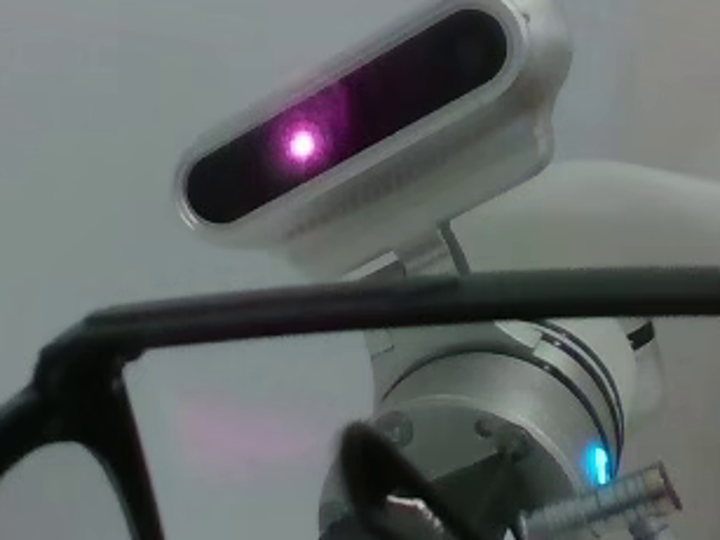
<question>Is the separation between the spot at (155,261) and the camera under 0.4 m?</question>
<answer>No</answer>
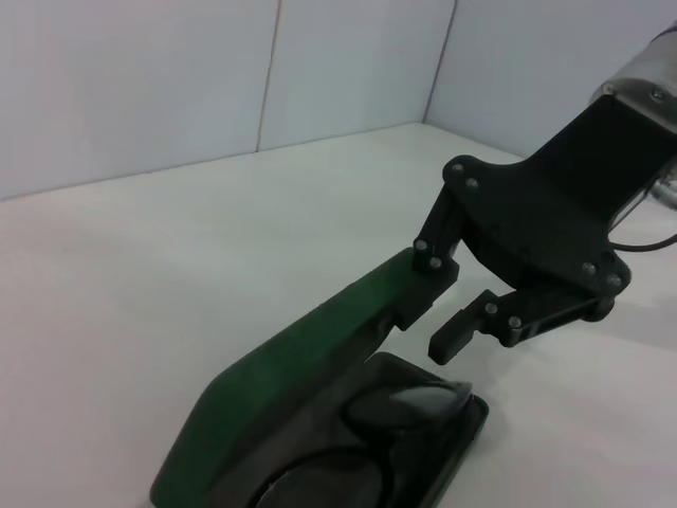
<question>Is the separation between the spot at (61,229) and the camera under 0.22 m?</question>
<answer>No</answer>
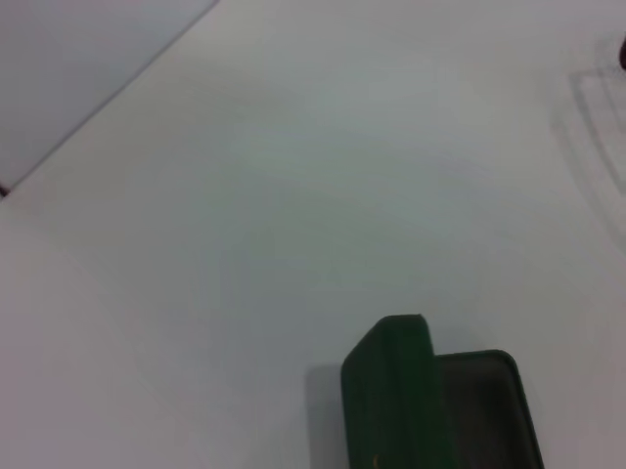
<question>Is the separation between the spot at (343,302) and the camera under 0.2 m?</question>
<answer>No</answer>
